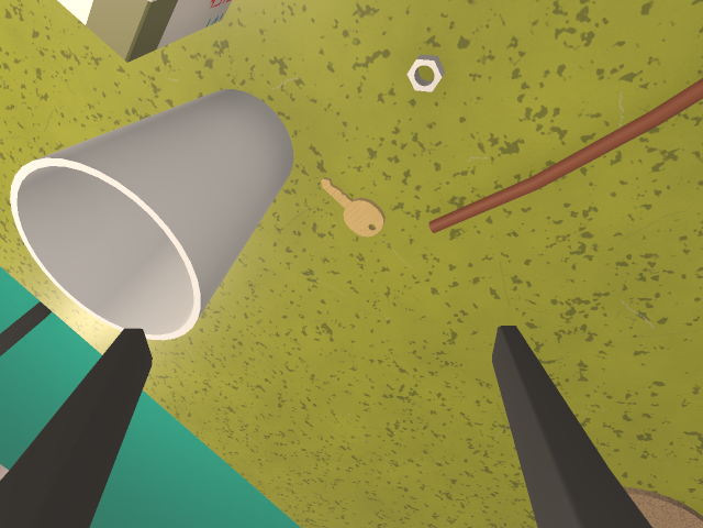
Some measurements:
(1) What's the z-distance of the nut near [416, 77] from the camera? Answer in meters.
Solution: about 0.218 m
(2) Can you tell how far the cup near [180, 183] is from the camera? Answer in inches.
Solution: about 7.4 in
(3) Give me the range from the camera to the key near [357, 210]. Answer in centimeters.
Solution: about 27.1 cm
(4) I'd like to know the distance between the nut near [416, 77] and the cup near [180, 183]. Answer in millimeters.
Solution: about 107 mm
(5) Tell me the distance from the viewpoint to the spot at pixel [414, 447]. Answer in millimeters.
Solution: about 386 mm
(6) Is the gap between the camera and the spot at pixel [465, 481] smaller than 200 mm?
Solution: no
